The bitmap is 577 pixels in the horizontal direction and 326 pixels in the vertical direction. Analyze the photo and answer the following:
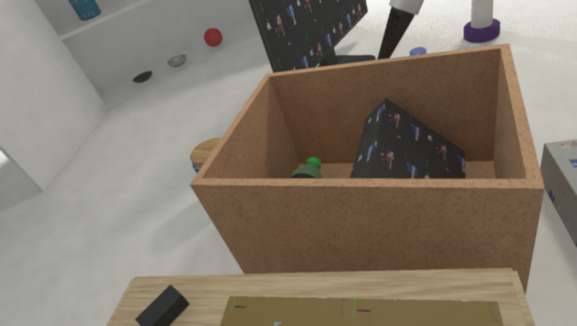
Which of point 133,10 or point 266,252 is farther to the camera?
point 133,10

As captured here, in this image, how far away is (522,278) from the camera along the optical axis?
1.409ft

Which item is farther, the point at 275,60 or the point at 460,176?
the point at 275,60

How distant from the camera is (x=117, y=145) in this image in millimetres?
1167

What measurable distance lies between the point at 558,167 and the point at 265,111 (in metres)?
0.462

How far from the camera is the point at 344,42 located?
127.2cm

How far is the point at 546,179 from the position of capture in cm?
59.0

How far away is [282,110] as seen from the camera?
74.1cm

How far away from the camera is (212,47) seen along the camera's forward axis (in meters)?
1.593

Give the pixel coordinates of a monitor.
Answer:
(307, 31)

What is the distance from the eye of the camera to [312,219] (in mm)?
474

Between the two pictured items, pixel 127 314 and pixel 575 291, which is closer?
pixel 127 314

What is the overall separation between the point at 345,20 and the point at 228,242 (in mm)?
780

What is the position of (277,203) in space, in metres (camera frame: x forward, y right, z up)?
(0.474, -0.014, -0.051)

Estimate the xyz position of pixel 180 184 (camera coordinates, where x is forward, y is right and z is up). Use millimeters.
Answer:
(904, -259, -52)

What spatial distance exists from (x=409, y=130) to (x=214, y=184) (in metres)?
0.326

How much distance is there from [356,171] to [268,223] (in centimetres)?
15.1

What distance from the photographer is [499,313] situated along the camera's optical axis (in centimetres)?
28.9
